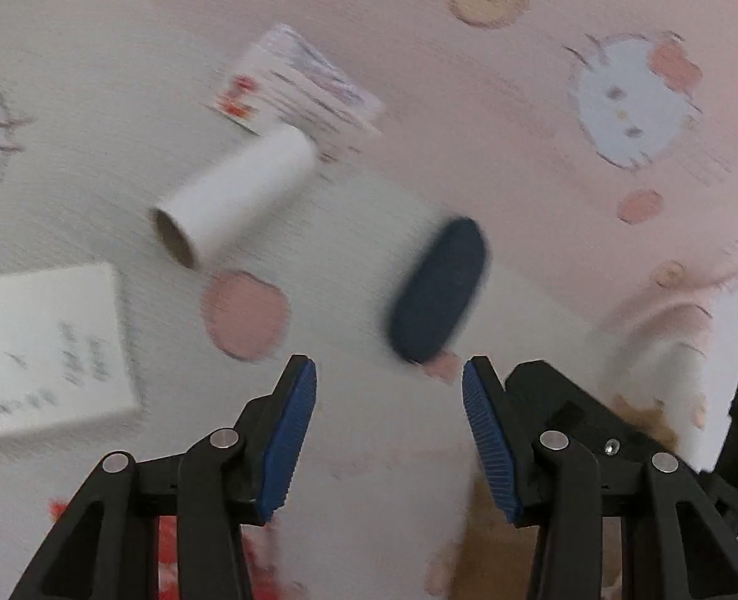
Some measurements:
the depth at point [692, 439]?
It's roughly 40.8 cm from the lens.
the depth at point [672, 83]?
It's roughly 23.3 cm from the lens.
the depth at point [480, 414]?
It's roughly 9.6 cm from the lens.
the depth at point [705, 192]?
It's roughly 34.7 cm from the lens.
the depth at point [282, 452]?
It's roughly 8.3 cm from the lens.
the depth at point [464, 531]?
It's roughly 33.2 cm from the lens.
